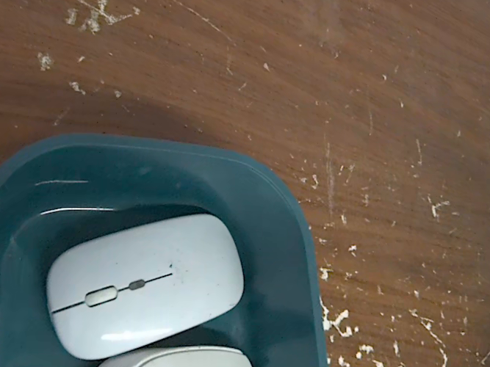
(1) What's the depth to the white mouse at (135, 285)?
A: 16.4 centimetres
B: 10.8 centimetres
C: 24.8 centimetres
Solution: C
(2) Give me a length estimate for the white mouse at (135, 285).
A: 20.4 centimetres
B: 10.5 centimetres
Solution: B
